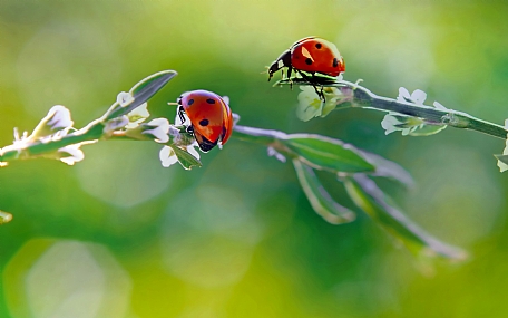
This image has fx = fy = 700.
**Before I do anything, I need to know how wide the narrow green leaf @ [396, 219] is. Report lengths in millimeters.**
About 3 millimeters.

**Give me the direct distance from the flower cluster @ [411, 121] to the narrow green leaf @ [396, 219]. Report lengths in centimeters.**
About 1.9 centimeters.

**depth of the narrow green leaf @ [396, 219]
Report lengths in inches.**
About 3.2 inches.

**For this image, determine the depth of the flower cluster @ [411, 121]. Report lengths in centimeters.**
About 6.6 centimeters.

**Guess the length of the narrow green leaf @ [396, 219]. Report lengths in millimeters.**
About 17 millimeters.

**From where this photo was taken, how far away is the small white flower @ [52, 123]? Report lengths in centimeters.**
About 6.3 centimeters.

